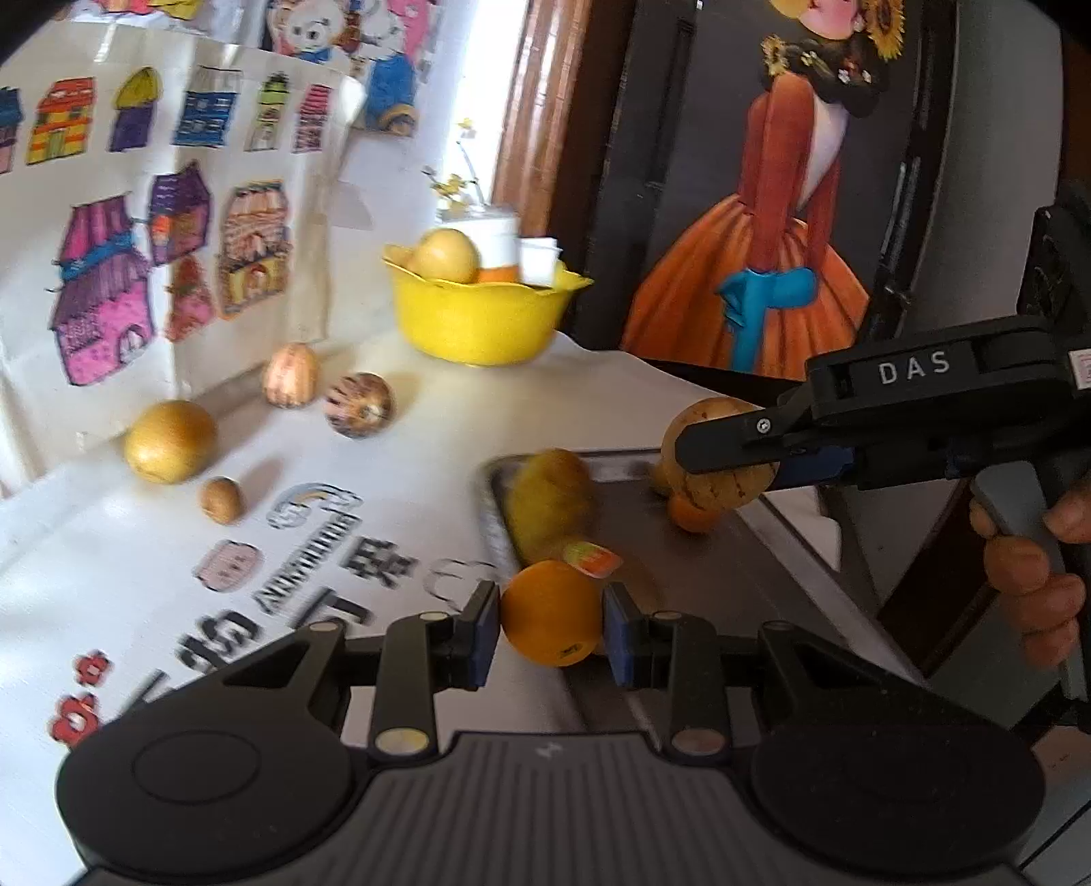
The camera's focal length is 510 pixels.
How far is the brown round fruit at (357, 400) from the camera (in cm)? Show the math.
Actual span ≈ 4.5 cm
Opposite edges: (352, 374), (366, 436)
Span in pixels = sqrt((366 - 352)^2 + (436 - 374)^2) = 64 px
Distance = focal length * actual span / span in pixels = 510 * 4.5 / 64 = 35.9 cm
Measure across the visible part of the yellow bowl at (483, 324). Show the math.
Actual span ≈ 16.5 cm
Opposite edges: (396, 312), (562, 314)
Span in pixels = sqrt((562 - 396)^2 + (314 - 312)^2) = 166 px
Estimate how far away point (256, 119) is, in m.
0.253
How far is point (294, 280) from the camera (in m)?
0.372
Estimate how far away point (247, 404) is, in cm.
36.3
